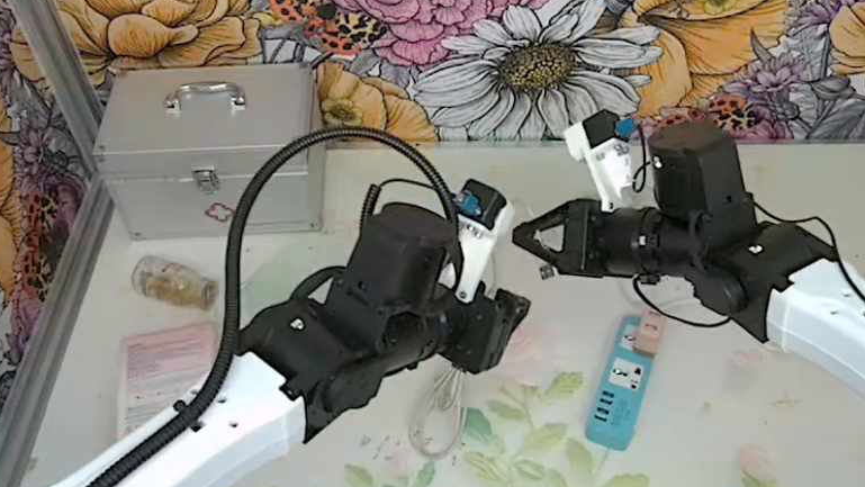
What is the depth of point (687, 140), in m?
0.66
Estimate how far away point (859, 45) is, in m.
1.15
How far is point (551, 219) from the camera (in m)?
0.78
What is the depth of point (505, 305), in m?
0.70
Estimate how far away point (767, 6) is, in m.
1.09
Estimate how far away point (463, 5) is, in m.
1.09
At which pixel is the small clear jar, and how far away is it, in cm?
(153, 277), 104.6 cm
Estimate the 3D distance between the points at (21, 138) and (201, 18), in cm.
26.9
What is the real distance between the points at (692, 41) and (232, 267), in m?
0.77
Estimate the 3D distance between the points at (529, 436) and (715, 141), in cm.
44.8
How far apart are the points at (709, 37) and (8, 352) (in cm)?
97.0
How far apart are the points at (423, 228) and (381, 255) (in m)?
0.04
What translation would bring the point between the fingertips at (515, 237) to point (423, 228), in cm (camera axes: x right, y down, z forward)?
-7.4, -0.9, -21.6
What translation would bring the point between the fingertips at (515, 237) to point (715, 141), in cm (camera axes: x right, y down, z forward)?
14.3, -7.5, -17.0
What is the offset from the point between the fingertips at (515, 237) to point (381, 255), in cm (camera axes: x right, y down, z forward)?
-10.1, 0.9, -23.6
